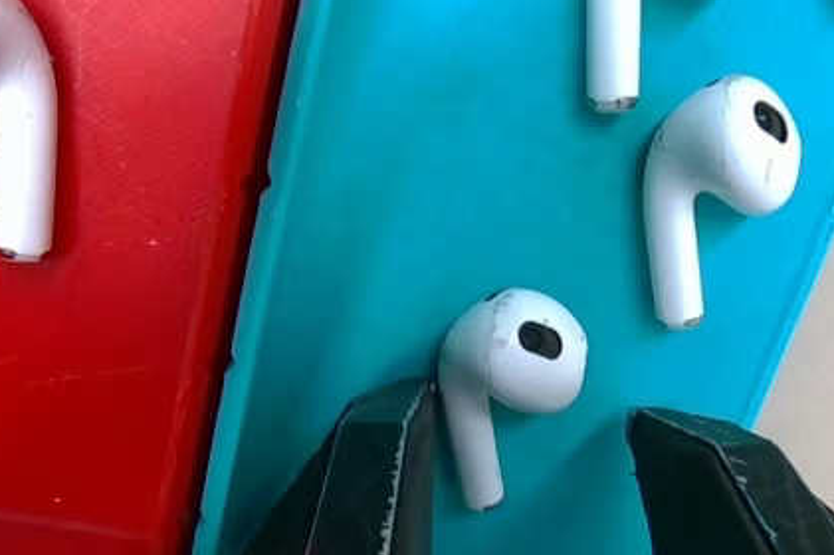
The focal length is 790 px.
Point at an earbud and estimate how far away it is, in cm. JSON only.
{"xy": [504, 375], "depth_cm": 8.8}
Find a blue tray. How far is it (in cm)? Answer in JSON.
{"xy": [436, 143], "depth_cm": 8.6}
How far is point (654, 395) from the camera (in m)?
0.104
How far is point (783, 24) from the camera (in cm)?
9.2
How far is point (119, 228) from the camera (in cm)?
7.8
